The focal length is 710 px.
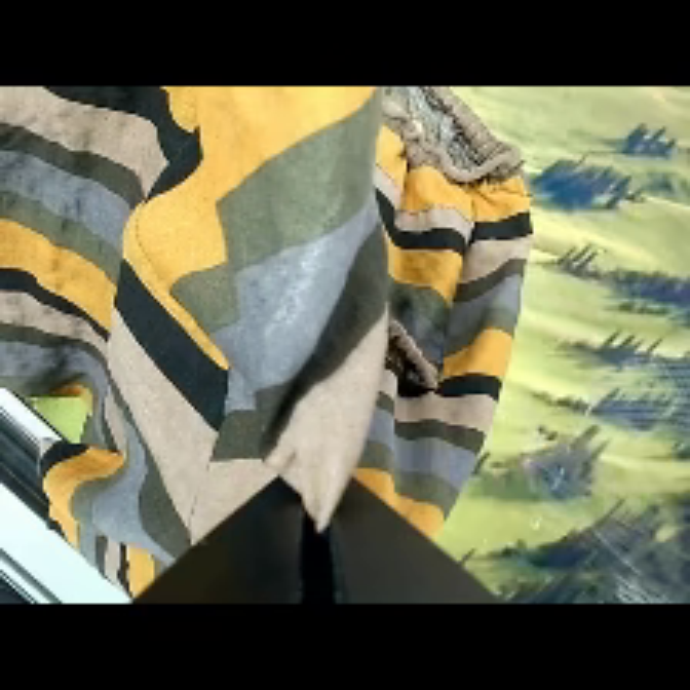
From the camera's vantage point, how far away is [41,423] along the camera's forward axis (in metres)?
0.424

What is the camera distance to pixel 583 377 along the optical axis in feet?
1.541

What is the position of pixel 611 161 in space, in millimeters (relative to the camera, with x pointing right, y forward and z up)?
(202, 462, 145)

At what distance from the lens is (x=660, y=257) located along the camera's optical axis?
0.469 meters

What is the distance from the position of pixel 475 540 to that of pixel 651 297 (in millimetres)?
199

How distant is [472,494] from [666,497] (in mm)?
134

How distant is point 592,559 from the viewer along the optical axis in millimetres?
477

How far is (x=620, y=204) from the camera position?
1.523 feet

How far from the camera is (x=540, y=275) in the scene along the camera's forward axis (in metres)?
0.462

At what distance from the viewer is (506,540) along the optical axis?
47.1cm

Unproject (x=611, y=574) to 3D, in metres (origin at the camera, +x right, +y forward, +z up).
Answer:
(0.210, 0.478, -0.128)

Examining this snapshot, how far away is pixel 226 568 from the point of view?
0.107m

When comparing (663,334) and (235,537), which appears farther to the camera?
(663,334)

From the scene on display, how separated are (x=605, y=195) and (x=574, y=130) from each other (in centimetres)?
4.6

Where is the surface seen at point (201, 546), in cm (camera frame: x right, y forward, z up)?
(-1.6, 11.4, -2.6)

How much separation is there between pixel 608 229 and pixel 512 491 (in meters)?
0.183

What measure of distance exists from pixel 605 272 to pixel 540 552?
191mm

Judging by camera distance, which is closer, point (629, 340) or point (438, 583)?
point (438, 583)

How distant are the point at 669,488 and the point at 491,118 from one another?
273 millimetres

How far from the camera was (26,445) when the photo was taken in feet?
1.395

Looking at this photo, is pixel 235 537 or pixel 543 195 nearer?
pixel 235 537
